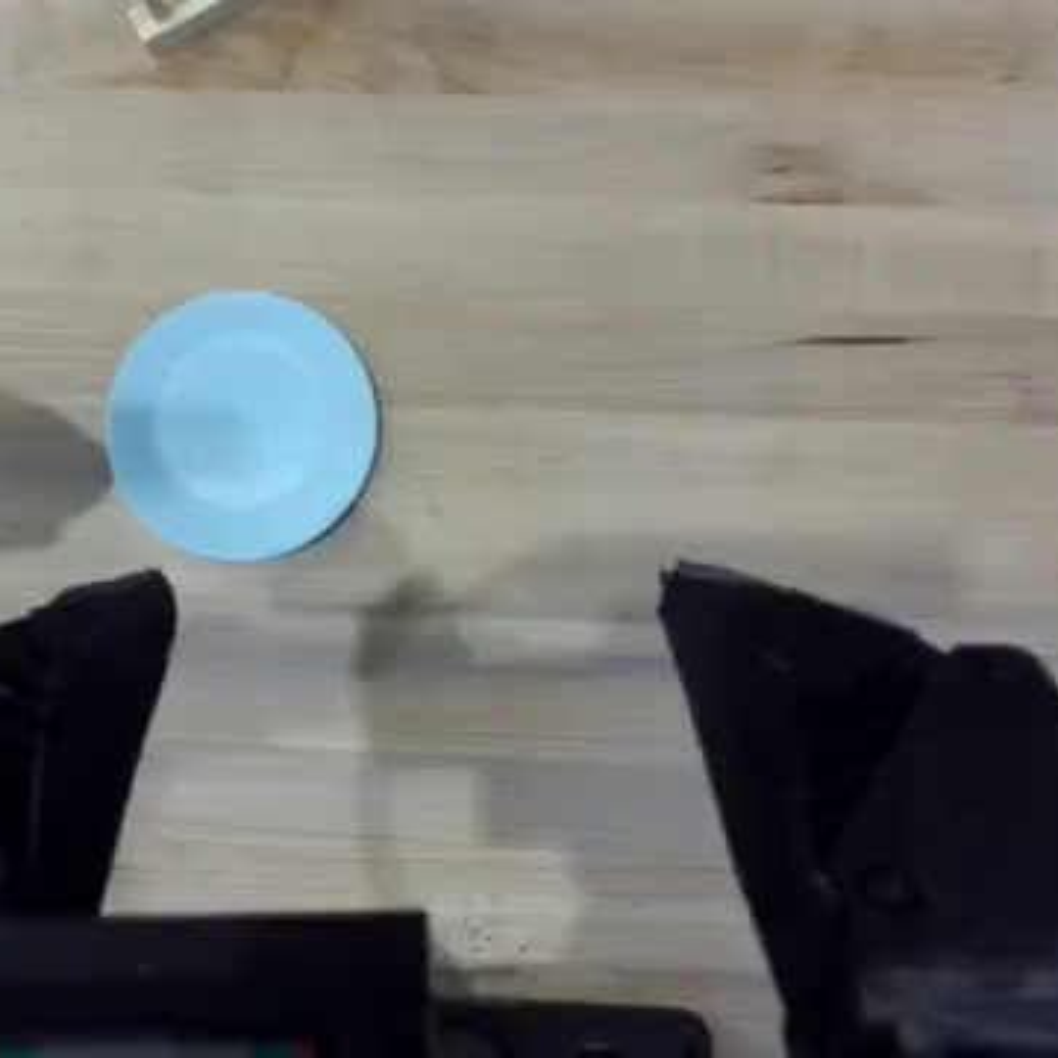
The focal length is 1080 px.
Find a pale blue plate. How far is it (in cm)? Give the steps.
Location: (242, 398)
Edges: (107, 426), (377, 426)
Size in pixels = 377 − 107 = 270 px
Physical size ≈ 11.5 cm
Depth = focal length × physical size ÷ size in pixels = 1080 × 11.5 ÷ 270 = 46.0 cm
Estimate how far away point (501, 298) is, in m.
0.457
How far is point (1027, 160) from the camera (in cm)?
45.0
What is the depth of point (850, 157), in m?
0.454
